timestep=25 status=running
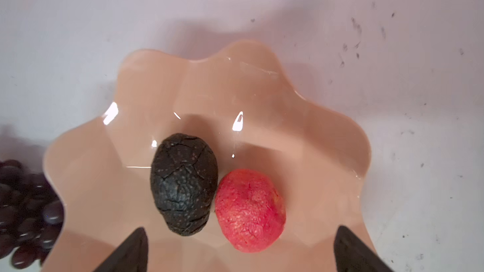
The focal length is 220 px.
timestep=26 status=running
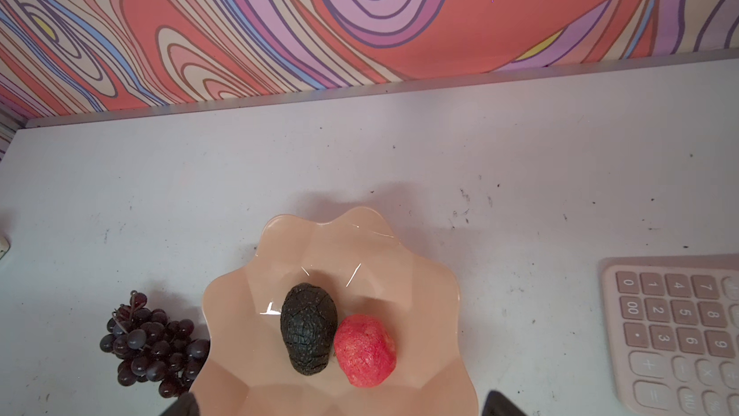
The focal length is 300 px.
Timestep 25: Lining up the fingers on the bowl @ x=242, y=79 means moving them 1 millimeter left and 24 millimeters up.
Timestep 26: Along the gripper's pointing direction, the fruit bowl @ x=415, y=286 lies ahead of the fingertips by 183 millimeters.
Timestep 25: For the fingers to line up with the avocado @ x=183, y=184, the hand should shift 48 millimeters left.
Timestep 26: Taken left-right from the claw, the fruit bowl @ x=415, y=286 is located 71 millimeters right.
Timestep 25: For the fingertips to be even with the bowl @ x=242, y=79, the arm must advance 128 millimeters.
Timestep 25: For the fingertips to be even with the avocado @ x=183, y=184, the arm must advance 75 millimeters.
